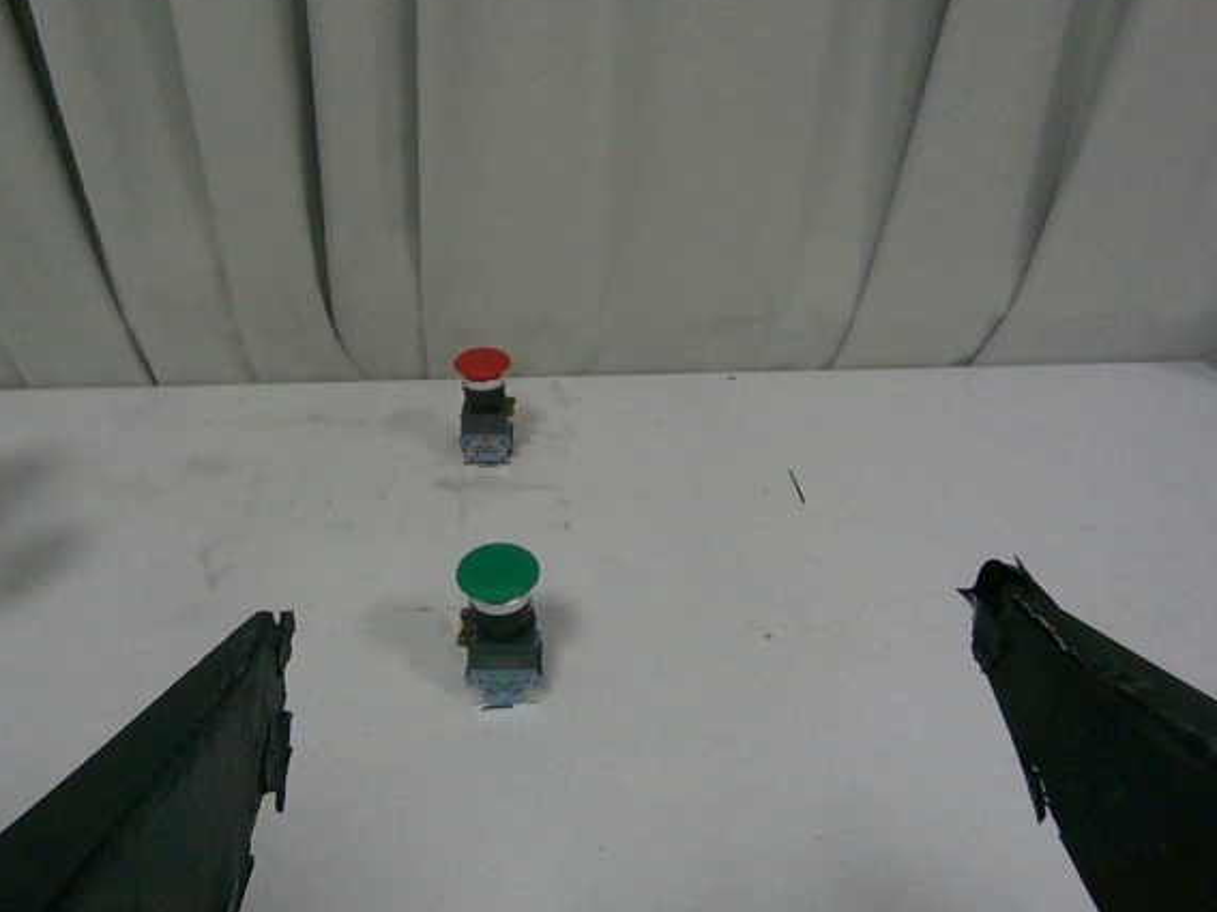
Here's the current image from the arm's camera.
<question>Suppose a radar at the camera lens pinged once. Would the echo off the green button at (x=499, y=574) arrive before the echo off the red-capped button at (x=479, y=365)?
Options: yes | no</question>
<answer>yes</answer>
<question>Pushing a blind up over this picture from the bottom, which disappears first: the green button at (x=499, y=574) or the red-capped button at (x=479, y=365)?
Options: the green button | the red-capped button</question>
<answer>the green button</answer>
